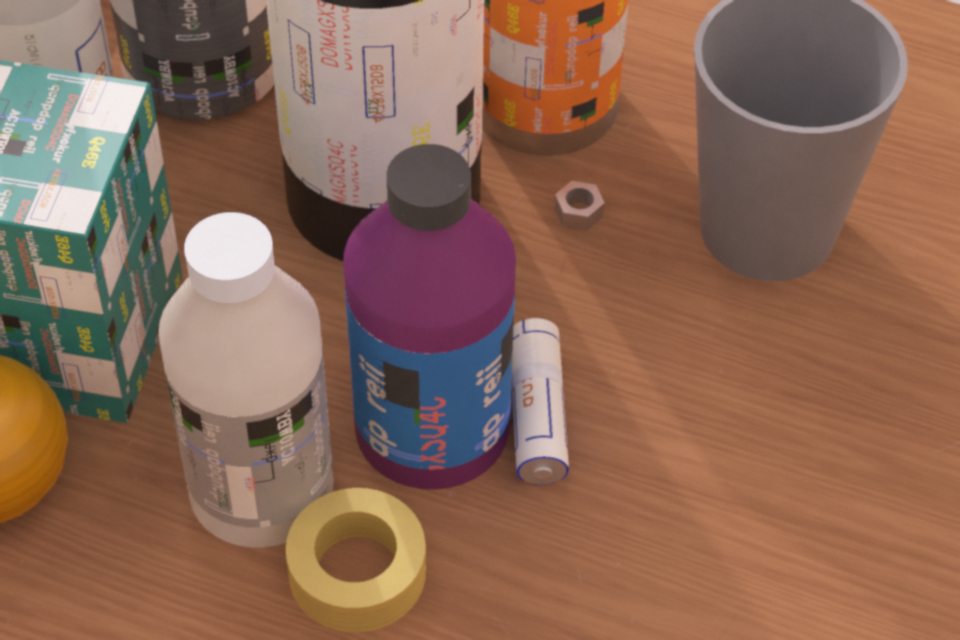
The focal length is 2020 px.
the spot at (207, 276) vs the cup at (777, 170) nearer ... The spot at (207, 276).
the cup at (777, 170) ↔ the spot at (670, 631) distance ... 190 mm.
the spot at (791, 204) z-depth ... 835 mm.
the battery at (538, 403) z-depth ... 819 mm.
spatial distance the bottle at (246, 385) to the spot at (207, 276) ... 47 mm.
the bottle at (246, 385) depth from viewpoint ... 716 mm.
